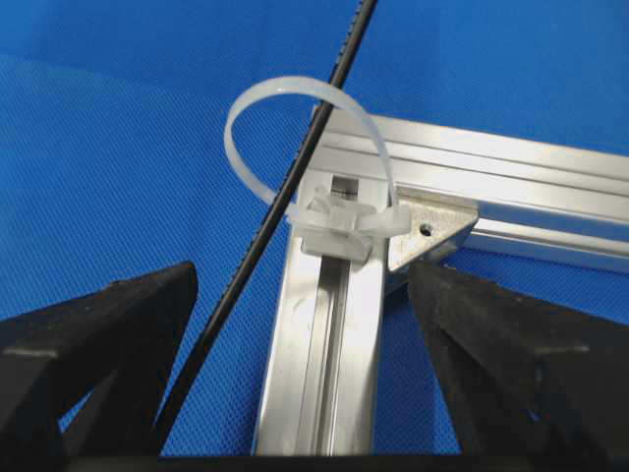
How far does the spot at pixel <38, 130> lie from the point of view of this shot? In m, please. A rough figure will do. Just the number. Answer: 0.23
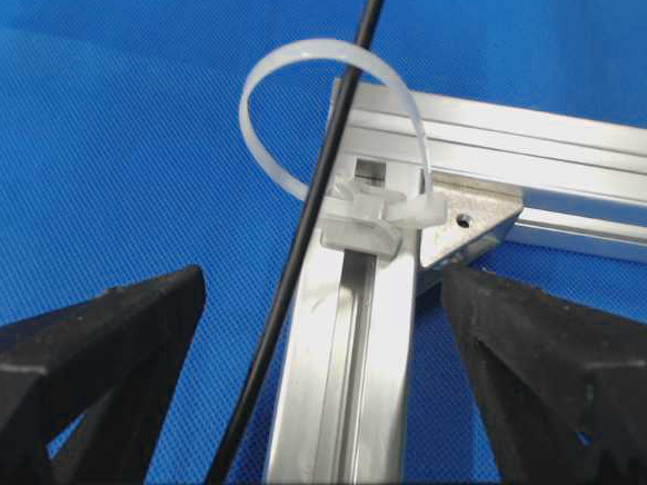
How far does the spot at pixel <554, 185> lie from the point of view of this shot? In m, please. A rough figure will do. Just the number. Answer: 0.20
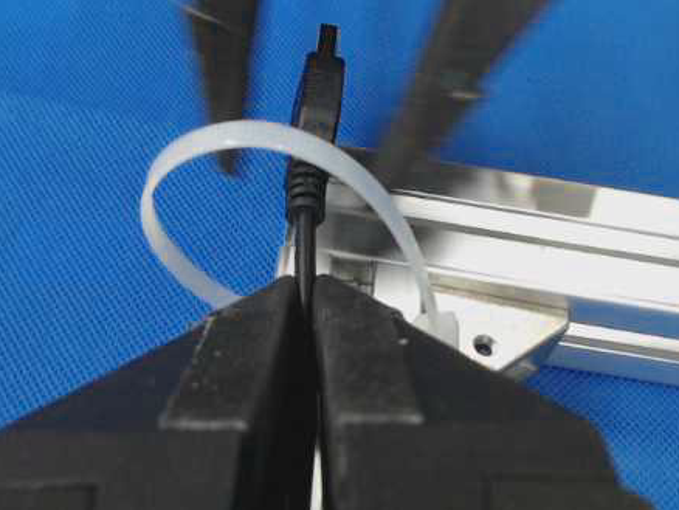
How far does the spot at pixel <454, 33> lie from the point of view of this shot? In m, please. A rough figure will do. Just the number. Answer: 0.13
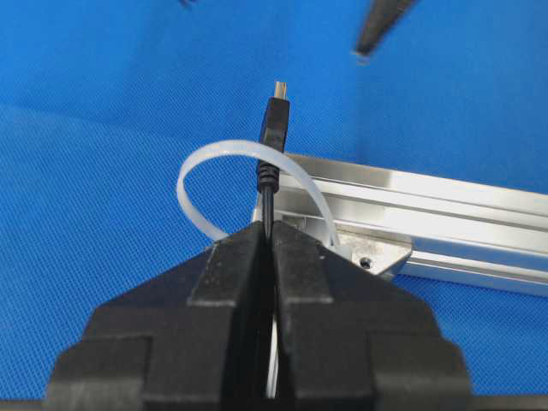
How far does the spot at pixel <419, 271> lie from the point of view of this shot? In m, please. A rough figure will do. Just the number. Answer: 0.21
